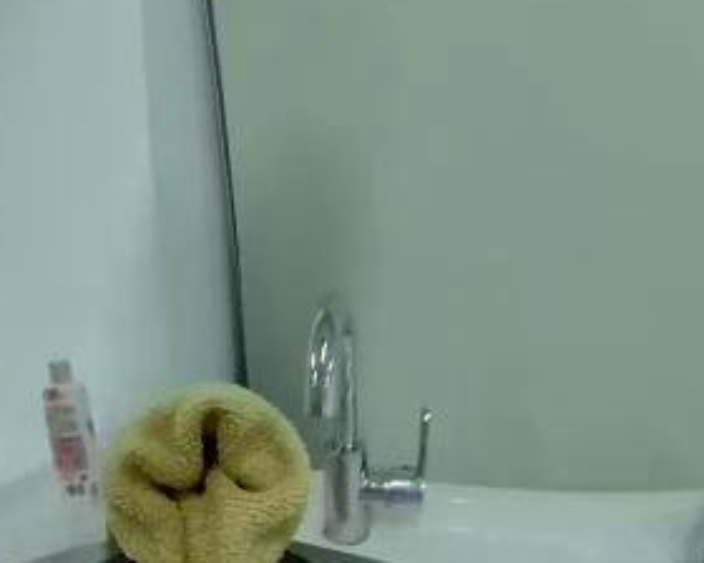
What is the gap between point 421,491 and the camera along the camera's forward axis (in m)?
0.346

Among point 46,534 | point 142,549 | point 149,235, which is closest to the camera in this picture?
point 142,549

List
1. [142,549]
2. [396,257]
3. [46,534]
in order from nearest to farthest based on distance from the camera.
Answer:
1. [142,549]
2. [46,534]
3. [396,257]

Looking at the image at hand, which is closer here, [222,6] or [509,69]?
[509,69]

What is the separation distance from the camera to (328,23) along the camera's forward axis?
1.980ft

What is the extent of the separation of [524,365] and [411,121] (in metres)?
0.364

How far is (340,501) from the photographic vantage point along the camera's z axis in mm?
352

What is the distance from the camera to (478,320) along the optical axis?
1.770 feet

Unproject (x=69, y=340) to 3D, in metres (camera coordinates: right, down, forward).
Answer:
(-0.493, 0.090, 0.541)

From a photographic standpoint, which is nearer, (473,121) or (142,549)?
(142,549)

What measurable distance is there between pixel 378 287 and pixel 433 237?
0.103m

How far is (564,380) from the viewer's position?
1.665ft

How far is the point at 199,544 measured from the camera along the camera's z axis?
6.8cm

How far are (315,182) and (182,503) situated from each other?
56.9 centimetres

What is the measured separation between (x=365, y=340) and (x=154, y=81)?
51.1 cm

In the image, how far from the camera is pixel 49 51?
0.576m

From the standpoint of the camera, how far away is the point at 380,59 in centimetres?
58.2

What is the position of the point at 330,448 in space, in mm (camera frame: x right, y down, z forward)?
(-14, 165, 362)

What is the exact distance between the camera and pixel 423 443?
0.366m

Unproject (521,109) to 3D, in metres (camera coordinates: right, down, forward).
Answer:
(0.239, -0.234, 0.535)

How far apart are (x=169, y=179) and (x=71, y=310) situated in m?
0.294

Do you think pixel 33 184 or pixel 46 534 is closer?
pixel 46 534

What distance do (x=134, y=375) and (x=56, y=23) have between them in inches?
29.39
